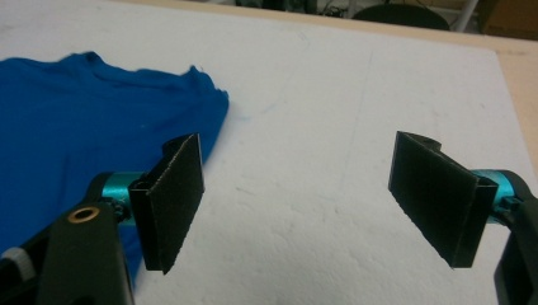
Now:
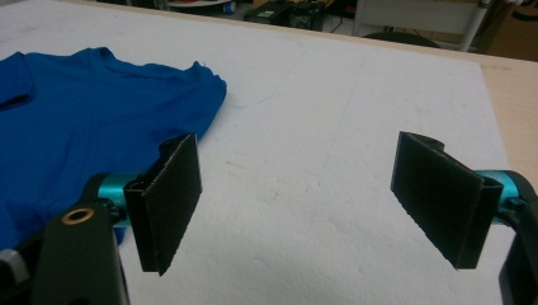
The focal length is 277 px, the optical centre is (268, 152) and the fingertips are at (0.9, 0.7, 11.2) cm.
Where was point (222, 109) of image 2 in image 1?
[225, 123]
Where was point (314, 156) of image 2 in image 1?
[328, 177]
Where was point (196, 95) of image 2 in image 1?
[196, 109]
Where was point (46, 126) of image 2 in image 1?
[37, 151]
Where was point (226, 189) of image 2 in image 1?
[238, 223]
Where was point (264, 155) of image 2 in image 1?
[275, 178]
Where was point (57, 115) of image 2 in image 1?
[48, 137]
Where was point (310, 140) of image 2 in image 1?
[322, 157]
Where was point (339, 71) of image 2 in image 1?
[346, 68]
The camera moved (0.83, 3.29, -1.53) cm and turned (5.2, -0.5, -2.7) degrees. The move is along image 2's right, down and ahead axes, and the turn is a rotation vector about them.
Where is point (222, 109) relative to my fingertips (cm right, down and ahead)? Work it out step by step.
In image 1: (225, 123)
Lens distortion: small
With the camera's turn undone = (225, 123) rotated by (-5.2, 0.5, 2.7) degrees = (229, 146)
Parallax in y = 146 − 109 = 37 px
Pixels from centre = 146 − 152 = -6 px
Depth = (focal length × move down − pixels from centre × move ahead) / parallax = (277 × 3.29 − (-6) × (-1.53)) / 37 = (911.33 − 9.18) / 37 = 902.15 / 37 = 24.4 cm
Right of the camera = (x − centre x) × depth / focal length = (222 − 268) × 24.4 / 277 = -4.1 cm
Down from the camera = (y − centre y) × depth / focal length = (109 − 152) × 24.4 / 277 = -3.8 cm
From the fingertips = (right, down, depth) − fingertips = (-4.1, -3.8, 24.4) − (0.9, 0.7, 11.2) = (-5.0, -4.5, 13.2) cm
Between the fingers? no
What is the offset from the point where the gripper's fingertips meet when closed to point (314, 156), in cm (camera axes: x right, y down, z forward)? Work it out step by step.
In image 1: (328, 177)
Lens distortion: small
With the camera's turn undone = (328, 177) rotated by (-5.2, 0.5, 2.7) degrees = (329, 206)
Parallax in y = 206 − 156 = 50 px
Pixels from centre = 206 − 152 = 54 px
Depth = (focal length × move down − pixels from centre × move ahead) / parallax = (277 × 3.29 − 54 × (-1.53)) / 50 = (911.33 − (-82.62)) / 50 = 993.95 / 50 = 19.9 cm
Right of the camera = (x − centre x) × depth / focal length = (314 − 268) × 19.9 / 277 = 3.3 cm
Down from the camera = (y − centre y) × depth / focal length = (156 − 152) × 19.9 / 277 = 0.3 cm
From the fingertips = (right, down, depth) − fingertips = (3.3, 0.3, 19.9) − (0.9, 0.7, 11.2) = (2.4, -0.4, 8.7) cm
Between the fingers? no
